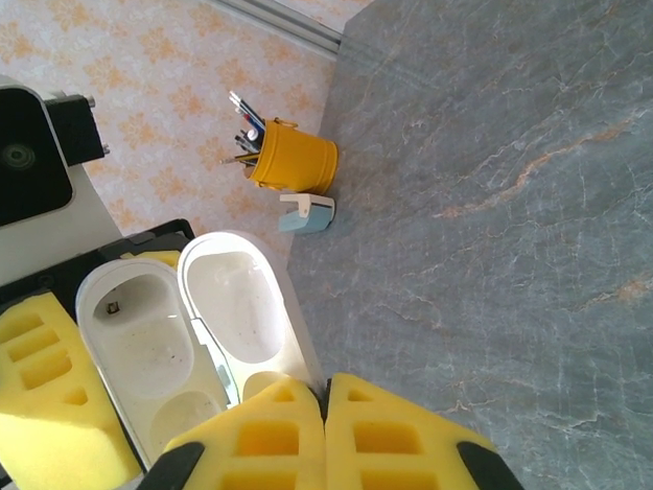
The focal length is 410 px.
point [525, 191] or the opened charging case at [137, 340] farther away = Point [525, 191].
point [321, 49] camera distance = 75.6 cm.
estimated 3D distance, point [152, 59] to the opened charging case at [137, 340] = 68.2 cm.
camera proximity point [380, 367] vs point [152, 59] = Point [380, 367].
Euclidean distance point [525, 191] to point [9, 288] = 30.8 cm.
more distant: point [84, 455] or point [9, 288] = Point [9, 288].
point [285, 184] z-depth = 60.6 cm.
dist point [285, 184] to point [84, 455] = 53.8 cm.
